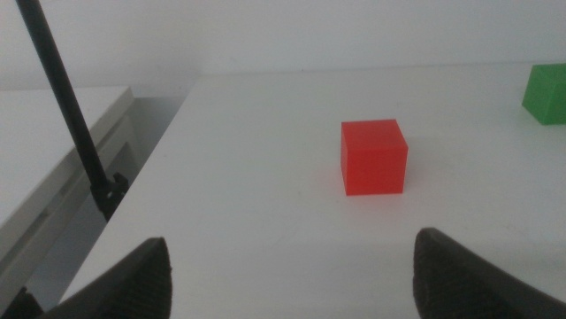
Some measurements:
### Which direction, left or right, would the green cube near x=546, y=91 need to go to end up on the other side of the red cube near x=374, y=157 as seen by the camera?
left

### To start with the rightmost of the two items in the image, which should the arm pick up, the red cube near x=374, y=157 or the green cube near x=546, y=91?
the green cube

